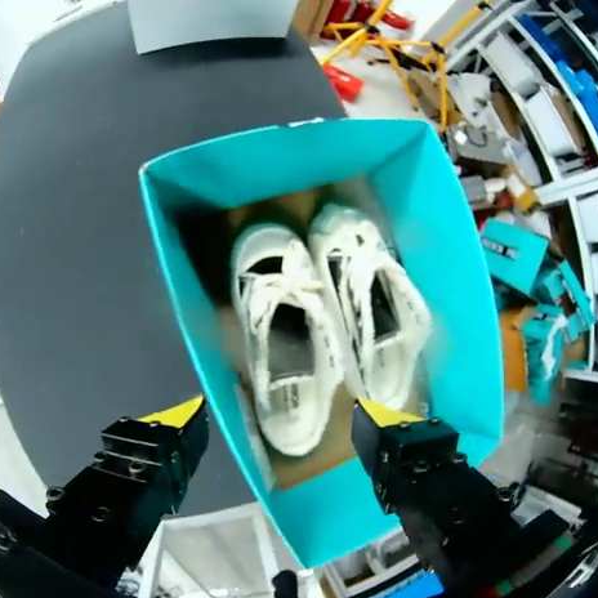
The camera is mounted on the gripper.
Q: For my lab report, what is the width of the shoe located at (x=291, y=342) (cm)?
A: 8.2 cm
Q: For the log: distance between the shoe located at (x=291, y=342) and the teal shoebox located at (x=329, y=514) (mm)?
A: 223 mm
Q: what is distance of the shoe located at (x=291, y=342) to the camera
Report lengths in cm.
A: 28.4 cm
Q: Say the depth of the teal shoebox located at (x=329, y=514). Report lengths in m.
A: 0.257 m
